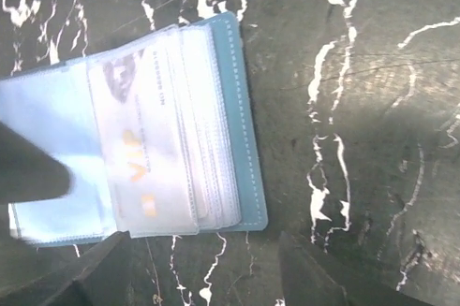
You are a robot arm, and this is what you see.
(1) remaining end effector advance to the blue case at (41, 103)?
Solution: 4 in.
(2) how far left-right is the blue case relative to the hand
Solution: 4 in to the left.
(3) Please say distance from gripper finger tip until the card holder at (193, 192).
Solution: 2 in.
